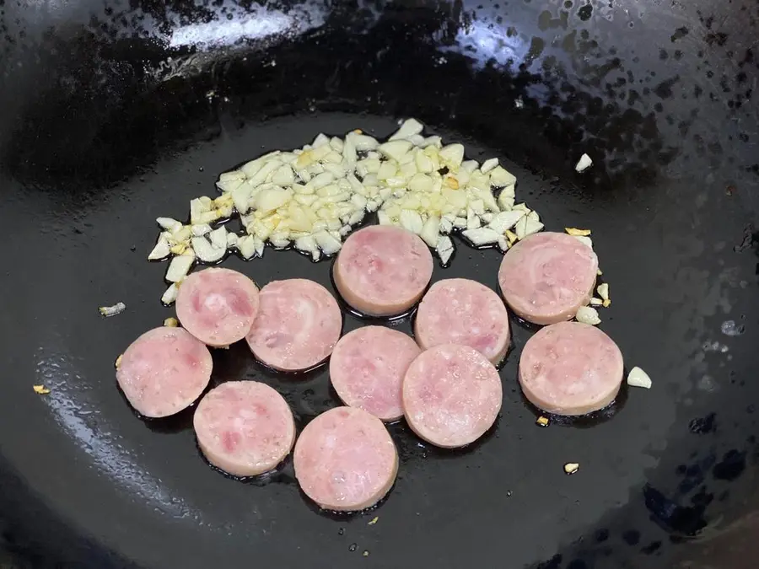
Tell me the width of the pink sausage slice seen at (x=451, y=395) in the real world. Answer in cm.
about 3.1cm
Confirm or deny: the round meat slice seen at (x=346, y=459) is wider than 2cm. Answer yes or no.
yes
Which is nearer to the camera, would you say: the chopped garlic pile or the round meat slice seen at (x=346, y=459)?
the round meat slice
Confirm or deny: the browned sausage slice seen at (x=571, y=368) is wider than 6.1cm. Answer yes or no.
no
What is the maximum extent of the chopped garlic pile? Answer in cm.
about 12.3cm
how far away is the pink sausage slice seen at (x=451, y=395) from the camera in this shot
Answer in cm.
about 33.6cm
